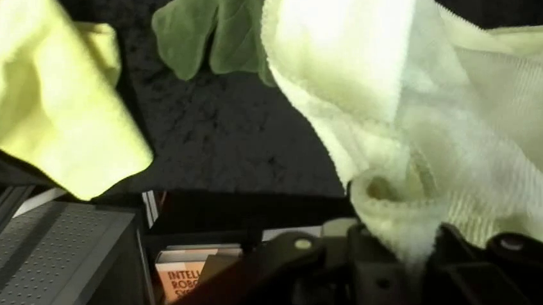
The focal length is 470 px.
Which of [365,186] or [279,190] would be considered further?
[279,190]

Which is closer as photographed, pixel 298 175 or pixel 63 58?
pixel 63 58

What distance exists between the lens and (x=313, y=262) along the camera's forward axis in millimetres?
117

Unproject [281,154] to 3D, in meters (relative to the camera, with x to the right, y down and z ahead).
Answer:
(0.009, 0.001, 0.420)

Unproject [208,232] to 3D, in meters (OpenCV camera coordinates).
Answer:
(-0.138, 0.174, 1.032)

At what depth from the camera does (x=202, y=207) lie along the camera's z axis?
111.6cm

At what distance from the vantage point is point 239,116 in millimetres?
409

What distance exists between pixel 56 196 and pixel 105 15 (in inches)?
51.95

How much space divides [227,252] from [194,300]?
3.004 ft

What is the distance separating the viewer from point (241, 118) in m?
0.409

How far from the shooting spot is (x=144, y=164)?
1.429 ft

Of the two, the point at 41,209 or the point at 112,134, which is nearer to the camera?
the point at 112,134

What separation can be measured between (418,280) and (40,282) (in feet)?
4.280

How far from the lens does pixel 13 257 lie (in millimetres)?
1312

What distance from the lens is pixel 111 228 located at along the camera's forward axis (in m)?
1.441

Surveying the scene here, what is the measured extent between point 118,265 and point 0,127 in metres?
1.120

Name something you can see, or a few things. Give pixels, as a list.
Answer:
- pale yellow-green cloth [504, 126]

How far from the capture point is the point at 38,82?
1.203 feet
